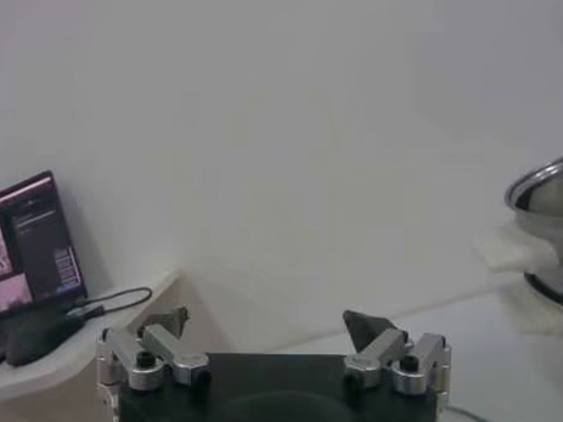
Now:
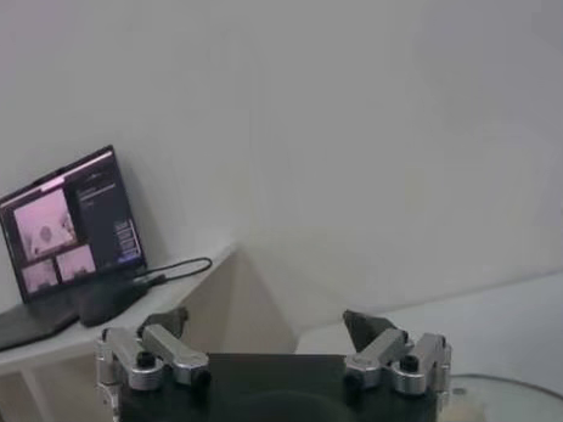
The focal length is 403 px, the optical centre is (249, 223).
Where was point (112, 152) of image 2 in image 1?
[51, 178]
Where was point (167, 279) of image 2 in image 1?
[105, 310]
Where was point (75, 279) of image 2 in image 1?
[9, 310]
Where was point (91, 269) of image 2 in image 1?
[27, 299]
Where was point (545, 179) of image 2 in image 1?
[467, 208]
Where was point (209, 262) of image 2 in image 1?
[149, 292]
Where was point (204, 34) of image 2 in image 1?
[147, 63]
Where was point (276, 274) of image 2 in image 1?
[221, 301]
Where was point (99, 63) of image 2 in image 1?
[37, 87]
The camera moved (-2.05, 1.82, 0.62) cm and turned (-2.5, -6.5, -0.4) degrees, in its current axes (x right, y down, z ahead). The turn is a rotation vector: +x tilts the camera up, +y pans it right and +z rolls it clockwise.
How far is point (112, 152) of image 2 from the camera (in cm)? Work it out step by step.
Match in image 1: (51, 178)
Lens distortion: small
Without the rotation = (51, 178) rotated by (2.5, 6.5, 0.4) degrees = (104, 161)
Parallax in y = 161 - 152 = 9 px, too small to triangulate
Estimated depth ~ 81.8 cm
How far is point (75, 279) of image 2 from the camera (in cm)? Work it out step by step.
Match in image 1: (9, 310)
Lens distortion: small
Without the rotation = (9, 310) rotated by (2.5, 6.5, 0.4) degrees = (68, 286)
Parallax in x = 68 - 75 = -7 px, too small to triangulate
Estimated depth ~ 86.6 cm
